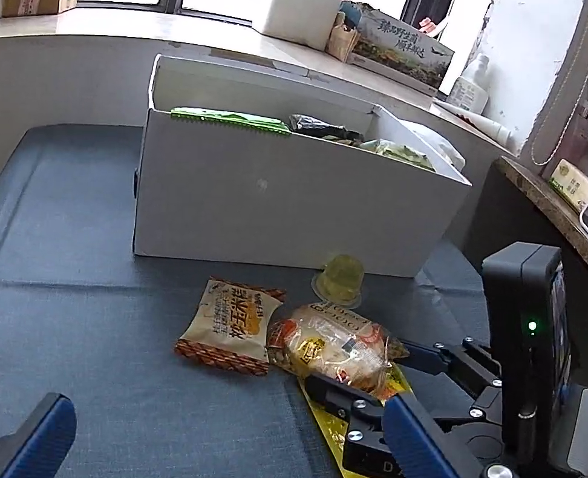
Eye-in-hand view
Say the depth of pixel (478, 96).
~79.2 centimetres
What distance separates pixel (510, 129) from the camera?
~74.9 centimetres
Find the depth of pixel (82, 17).
~52.6 centimetres
Find the distance between pixel (173, 132) and pixel (158, 145).
~1.3 centimetres
Guess how far pixel (158, 145) is from the lens.
~22.3 centimetres
Estimate the camera's range to pixel (9, 377).
~15.6 centimetres
Camera distance of pixel (173, 132)?
~22.1 centimetres
